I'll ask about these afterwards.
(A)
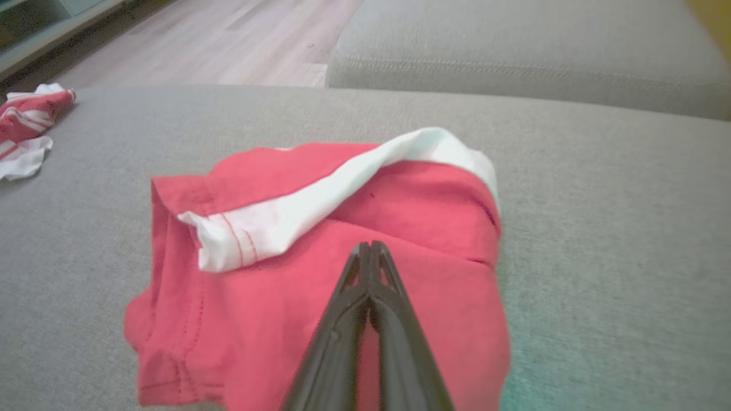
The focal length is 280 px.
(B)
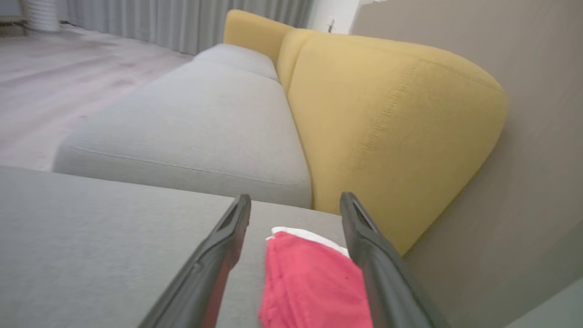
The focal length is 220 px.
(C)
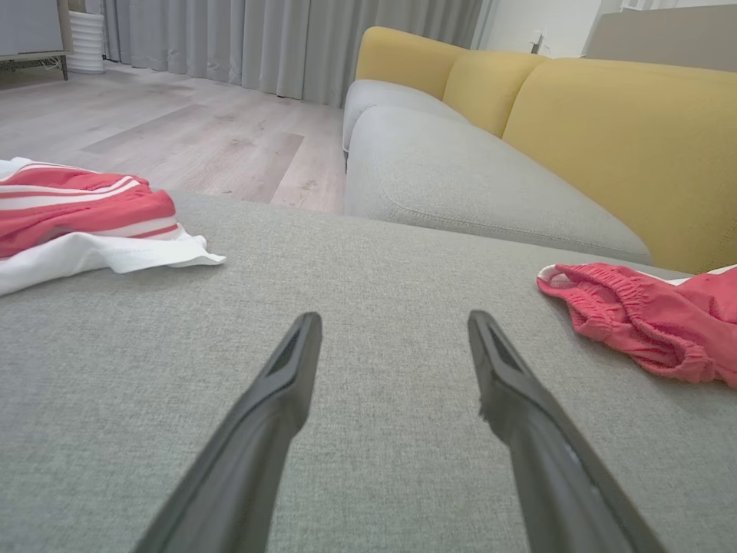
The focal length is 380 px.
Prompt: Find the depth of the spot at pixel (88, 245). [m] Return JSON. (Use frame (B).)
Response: {"result_m": 0.227}

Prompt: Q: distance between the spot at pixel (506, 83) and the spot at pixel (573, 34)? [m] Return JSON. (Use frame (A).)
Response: {"result_m": 0.101}

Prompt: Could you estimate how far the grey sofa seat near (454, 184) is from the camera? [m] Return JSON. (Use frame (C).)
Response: {"result_m": 0.678}

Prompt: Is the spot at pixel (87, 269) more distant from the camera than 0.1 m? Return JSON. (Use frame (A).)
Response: {"result": true}

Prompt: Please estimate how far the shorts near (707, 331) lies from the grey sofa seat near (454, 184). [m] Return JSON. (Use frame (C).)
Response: {"result_m": 0.498}

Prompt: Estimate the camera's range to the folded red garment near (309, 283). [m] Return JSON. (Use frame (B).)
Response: {"result_m": 0.221}

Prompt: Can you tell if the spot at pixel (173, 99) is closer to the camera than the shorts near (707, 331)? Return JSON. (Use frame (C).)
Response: {"result": false}

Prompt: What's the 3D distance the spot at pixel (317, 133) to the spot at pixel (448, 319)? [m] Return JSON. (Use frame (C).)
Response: {"result_m": 2.429}

